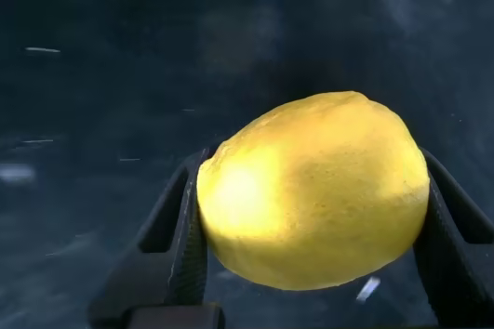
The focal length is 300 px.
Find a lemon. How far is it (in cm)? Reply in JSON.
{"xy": [313, 181], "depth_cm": 7.5}
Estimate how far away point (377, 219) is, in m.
0.078
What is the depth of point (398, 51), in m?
0.190
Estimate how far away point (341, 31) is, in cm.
17.1
